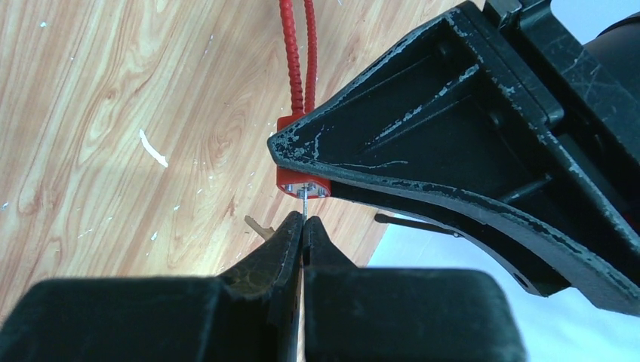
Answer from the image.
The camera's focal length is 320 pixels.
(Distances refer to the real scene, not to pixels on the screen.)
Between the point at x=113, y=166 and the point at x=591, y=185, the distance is 22.5 centimetres.
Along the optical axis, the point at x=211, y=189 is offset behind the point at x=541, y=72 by 17.0 centimetres.
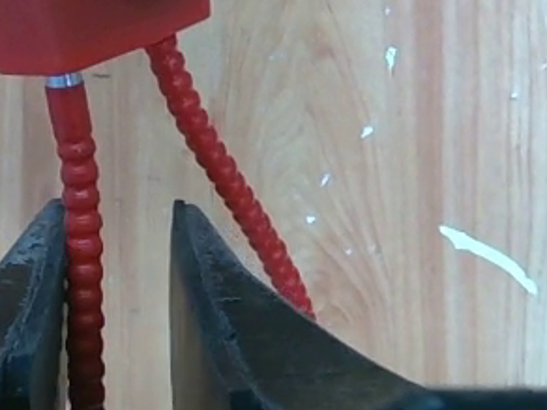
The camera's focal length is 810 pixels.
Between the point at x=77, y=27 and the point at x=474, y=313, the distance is 20.3 centimetres.
